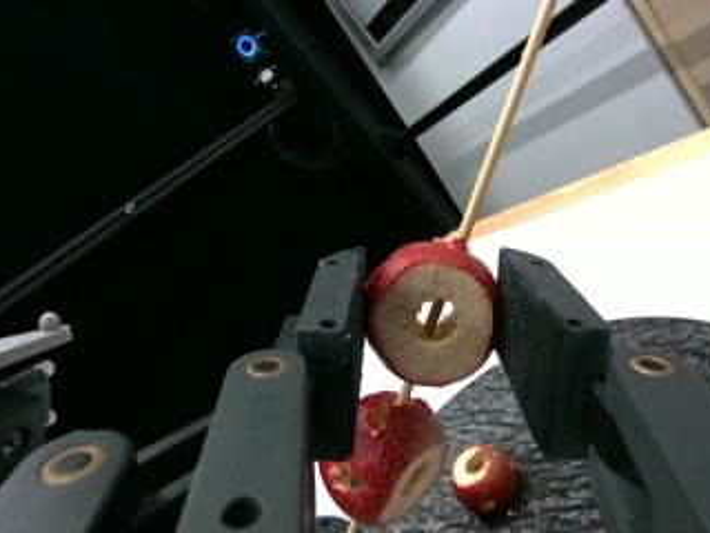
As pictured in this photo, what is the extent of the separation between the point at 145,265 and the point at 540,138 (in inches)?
50.51

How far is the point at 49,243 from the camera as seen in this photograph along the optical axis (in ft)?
4.014

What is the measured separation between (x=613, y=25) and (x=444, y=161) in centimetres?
76.7

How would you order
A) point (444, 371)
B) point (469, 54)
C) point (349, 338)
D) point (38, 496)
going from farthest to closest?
point (469, 54), point (444, 371), point (349, 338), point (38, 496)

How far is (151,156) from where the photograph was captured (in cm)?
137.5

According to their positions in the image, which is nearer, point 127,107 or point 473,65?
point 127,107

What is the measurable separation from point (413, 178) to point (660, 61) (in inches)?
30.90

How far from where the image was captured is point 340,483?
0.108 m

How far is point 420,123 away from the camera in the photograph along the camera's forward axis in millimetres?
1486

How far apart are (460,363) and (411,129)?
1.502 m

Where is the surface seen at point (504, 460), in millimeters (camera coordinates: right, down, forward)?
(67, 87, 209)

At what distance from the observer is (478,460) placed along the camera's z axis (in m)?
0.217

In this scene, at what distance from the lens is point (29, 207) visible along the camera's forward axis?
1215 mm

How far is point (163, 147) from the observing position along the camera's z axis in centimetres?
139.3

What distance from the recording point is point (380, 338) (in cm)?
10.7

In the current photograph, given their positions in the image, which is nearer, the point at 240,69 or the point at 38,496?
the point at 38,496

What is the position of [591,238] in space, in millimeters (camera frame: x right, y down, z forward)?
(182, -21, 357)
